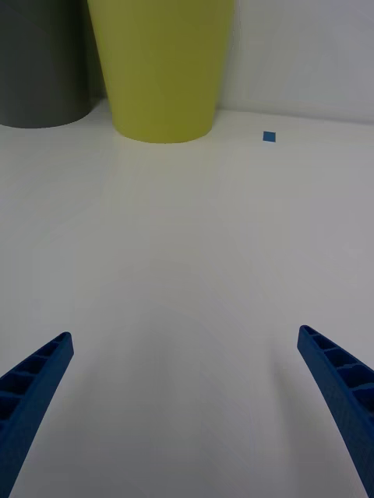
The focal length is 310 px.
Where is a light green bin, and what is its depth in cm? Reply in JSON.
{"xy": [164, 65], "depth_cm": 36.5}
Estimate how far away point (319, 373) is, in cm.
12.2
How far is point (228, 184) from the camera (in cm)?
36.2
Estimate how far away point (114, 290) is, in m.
0.237
